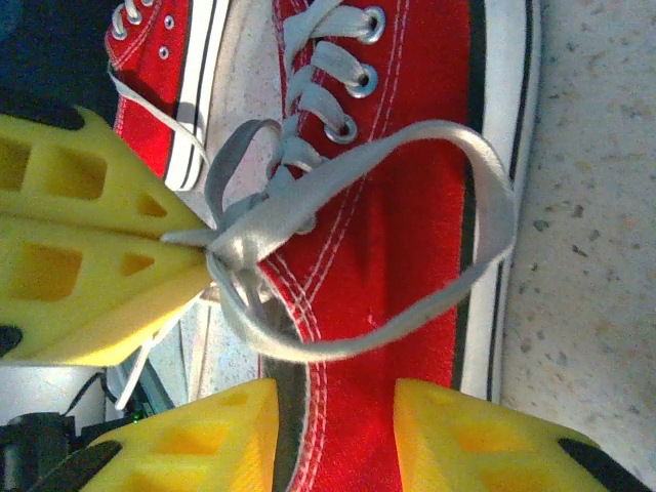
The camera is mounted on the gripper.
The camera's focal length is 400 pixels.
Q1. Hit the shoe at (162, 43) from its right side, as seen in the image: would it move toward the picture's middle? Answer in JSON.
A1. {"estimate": "no"}

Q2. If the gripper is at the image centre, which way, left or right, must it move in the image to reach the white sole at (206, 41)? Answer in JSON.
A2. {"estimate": "left"}

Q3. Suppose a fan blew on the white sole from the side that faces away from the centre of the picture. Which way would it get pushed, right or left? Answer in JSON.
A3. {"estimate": "right"}

